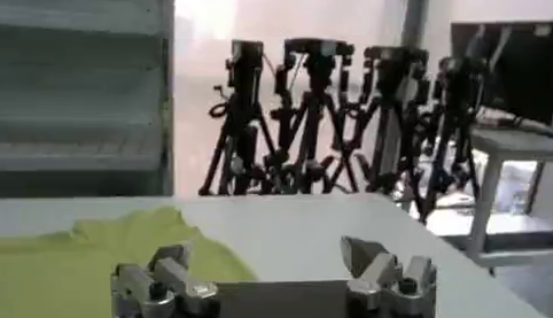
Measure how much further back the point at (456,1) is relative to the point at (65,191). That's about 48 cm.
nearer the camera? the point at (511,24) or the point at (425,242) The point at (425,242) is closer.
How far is the point at (262,139) from me, looking through this camera? Estimated at 134 cm.
what depth is the point at (243,100) at The depth is 122 cm.
